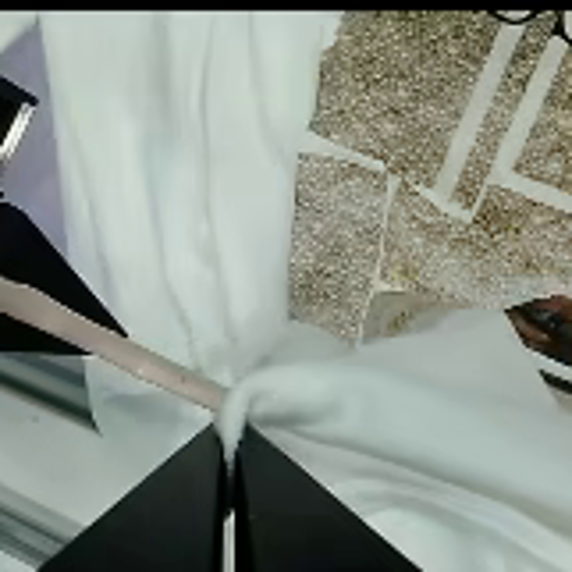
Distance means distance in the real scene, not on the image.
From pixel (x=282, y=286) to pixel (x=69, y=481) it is 19.8 cm.
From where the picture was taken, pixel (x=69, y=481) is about 51.7 cm away.
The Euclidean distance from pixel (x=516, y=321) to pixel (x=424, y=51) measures 14.4 cm.
